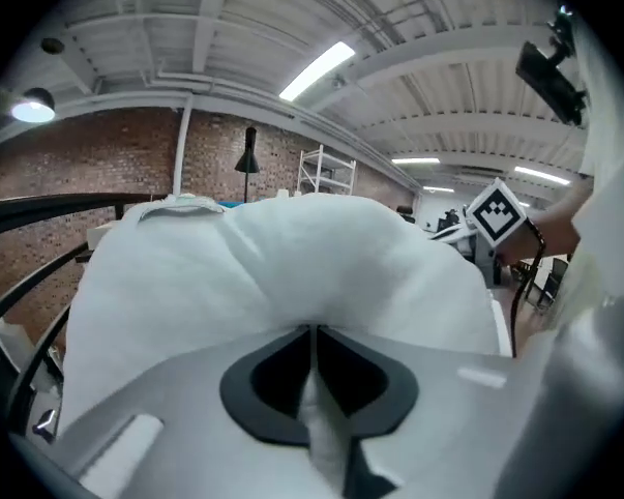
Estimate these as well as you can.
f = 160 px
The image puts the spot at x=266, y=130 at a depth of 2.41 m.
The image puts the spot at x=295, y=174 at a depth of 3.00 m.
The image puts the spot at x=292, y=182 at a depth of 3.01 m.
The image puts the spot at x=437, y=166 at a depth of 3.69 m.
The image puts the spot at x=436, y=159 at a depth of 2.66 m.
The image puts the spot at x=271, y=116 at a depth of 2.32 m.
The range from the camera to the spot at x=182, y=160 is 1.80 m.
